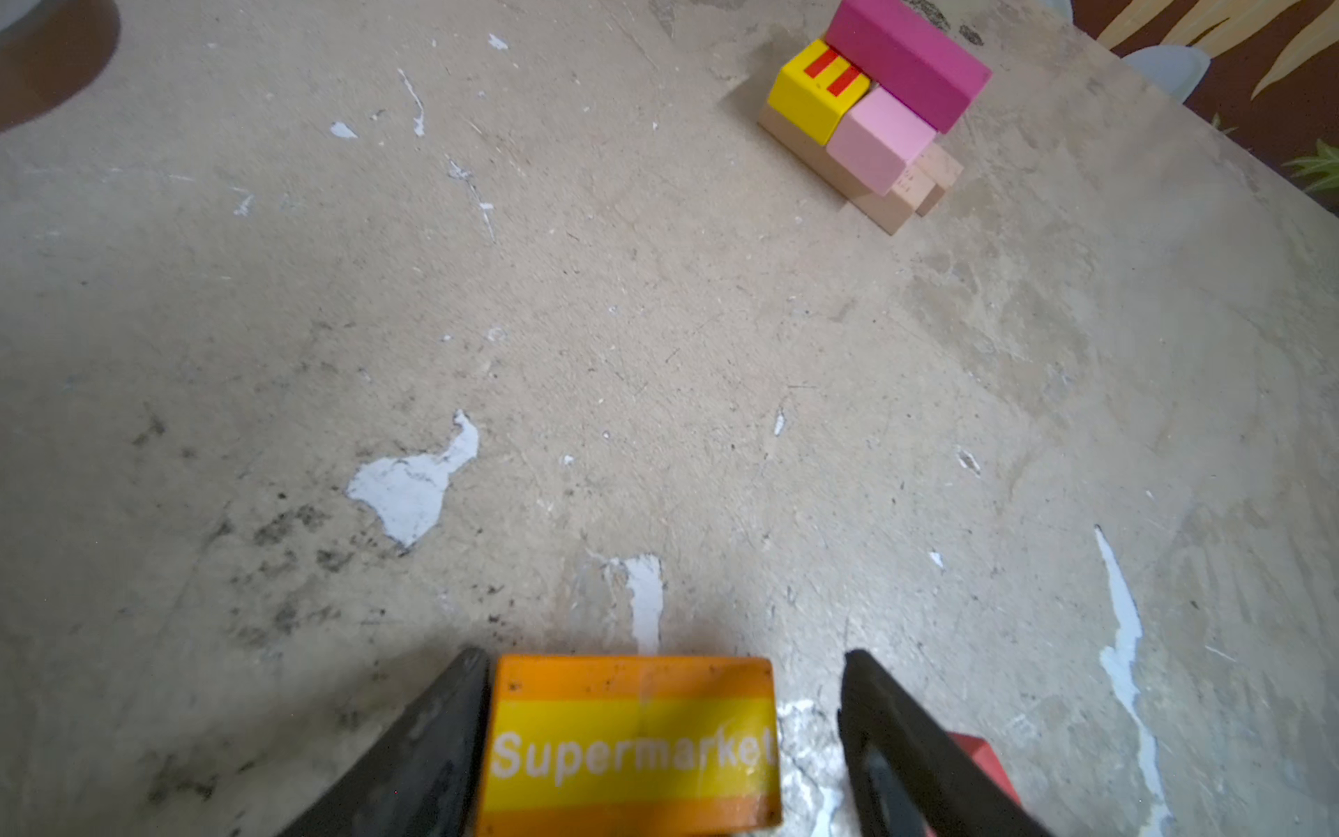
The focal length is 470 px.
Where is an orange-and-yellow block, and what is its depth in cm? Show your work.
Position in the image: (820, 85)
Edge pixels: (792, 122), (842, 57)
Size in pixels = √((842 - 792)² + (122 - 57)²) = 82 px
True size ≈ 3.2 cm
Distance = focal length × true size / size in pixels = 470 × 3.2 / 82 = 18.3 cm
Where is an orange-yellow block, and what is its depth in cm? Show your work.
Position in the image: (630, 745)
Edge pixels: (487, 746), (777, 746)
Size in pixels = 777 - 487 = 290 px
True size ≈ 5.2 cm
Distance = focal length × true size / size in pixels = 470 × 5.2 / 290 = 8.4 cm
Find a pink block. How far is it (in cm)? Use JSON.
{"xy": [881, 36], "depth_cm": 17.5}
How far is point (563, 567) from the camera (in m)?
0.11
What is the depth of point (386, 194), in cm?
14.1
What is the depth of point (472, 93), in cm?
16.6
